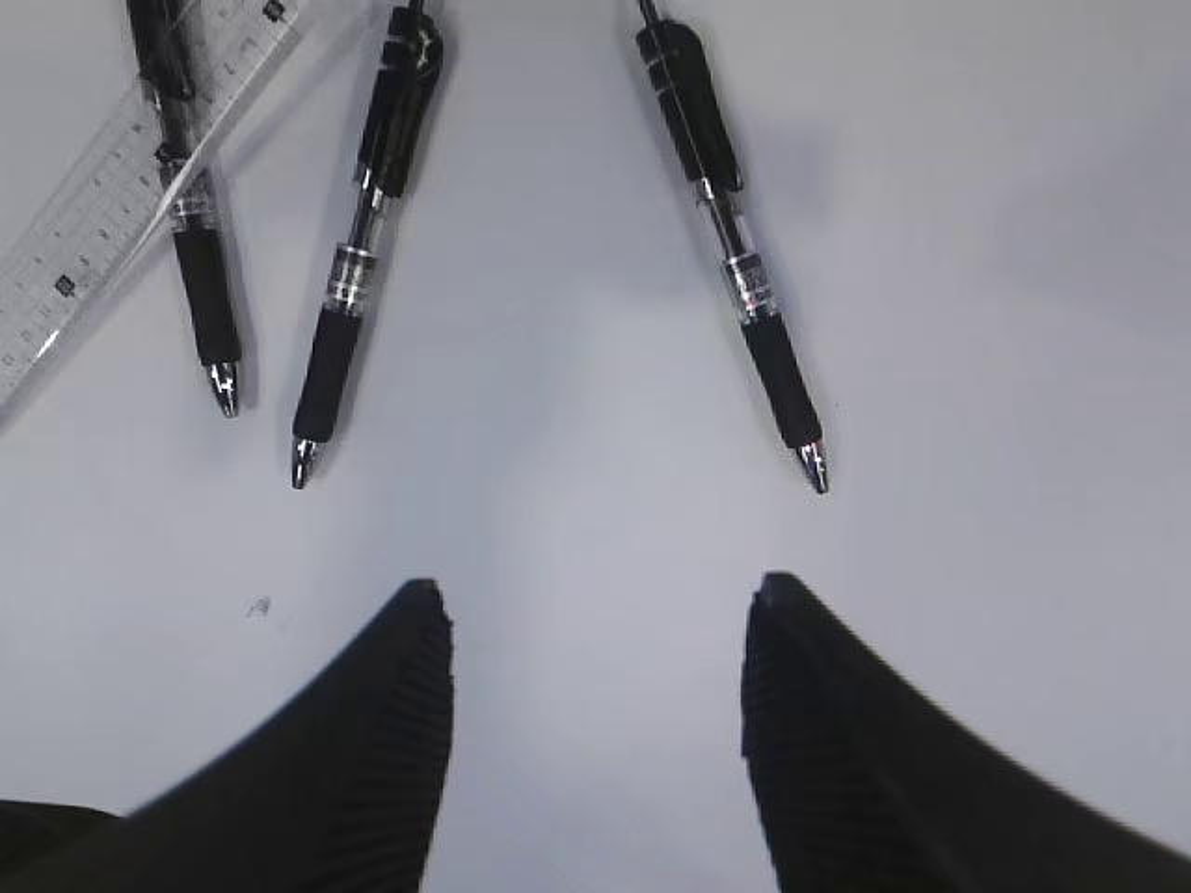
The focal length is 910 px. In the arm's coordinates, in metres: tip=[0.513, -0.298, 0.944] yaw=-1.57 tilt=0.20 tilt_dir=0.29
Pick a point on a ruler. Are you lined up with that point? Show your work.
Ruler: at (114, 199)
Where the gripper would land: (610, 377)
Error right in the image ≈ -0.139 m
Error up in the image ≈ 0.051 m
Image right, in the arm's axes = (cos(yaw), sin(yaw)) = (cos(-1.57), sin(-1.57)) = (0.001, -1.000)
Image up, in the arm's axes = (-sin(yaw), cos(yaw)) = (1.000, 0.001)
Move = error right × image right + error up × image up = -0.139 × (0.001, -1.000) + 0.051 × (1.000, 0.001) = (0.051, 0.139) m
Target = tip + move = (0.513, -0.298) + (0.051, 0.139) = (0.564, -0.159) m
Distance to move = √(0.051² + 0.139²) = 0.148 m
Lined up (within 0.02 m)? 0.148 ≥ 0.02, so no
